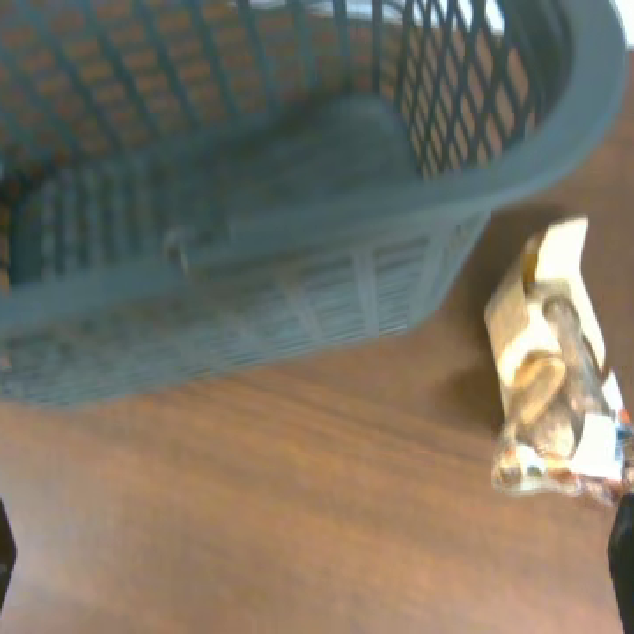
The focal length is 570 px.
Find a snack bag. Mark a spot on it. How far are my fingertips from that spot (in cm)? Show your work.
Where the fingertips would meet: pixel (316, 525), depth: about 9.5 cm
Snack bag: pixel (571, 455), depth: about 38.1 cm
Ahead = object depth - fingertip depth = 38.1 - 9.5 = 28.6 cm
Right of the fingertips: about 17.0 cm
Down from the fingertips: about 5.9 cm
Distance = sqrt(ahead^2 + right^2 + down^2) = sqrt(28.6^2 + 17.0^2 + 5.9^2) = 33.8 cm
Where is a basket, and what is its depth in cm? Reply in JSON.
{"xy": [113, 196], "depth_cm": 52.4}
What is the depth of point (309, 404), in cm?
46.1
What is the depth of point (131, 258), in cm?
50.1
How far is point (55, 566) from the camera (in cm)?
44.6
